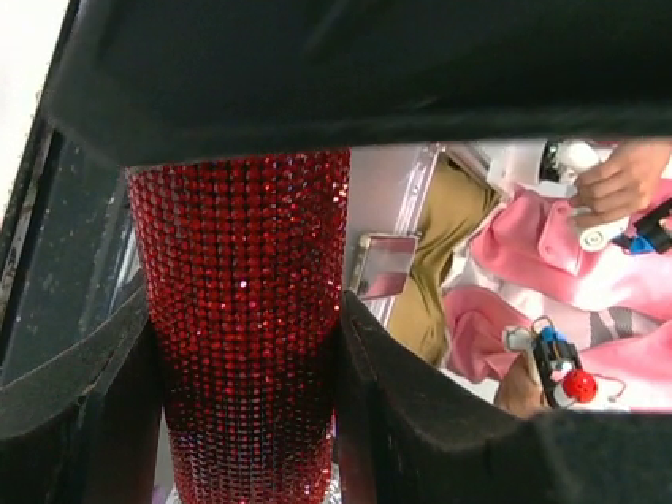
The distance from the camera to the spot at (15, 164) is 27.2 centimetres.
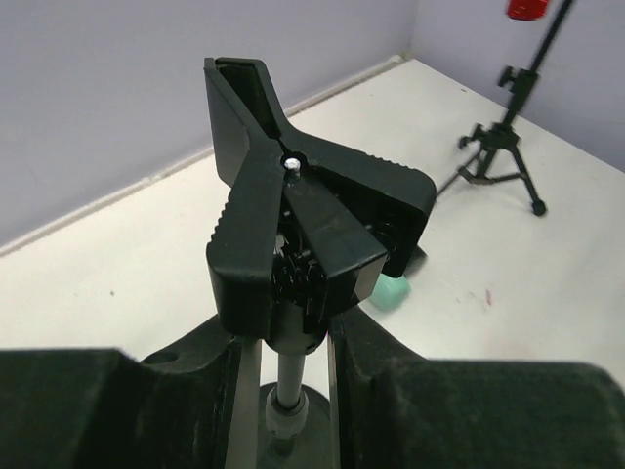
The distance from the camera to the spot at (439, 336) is 39.2 centimetres.
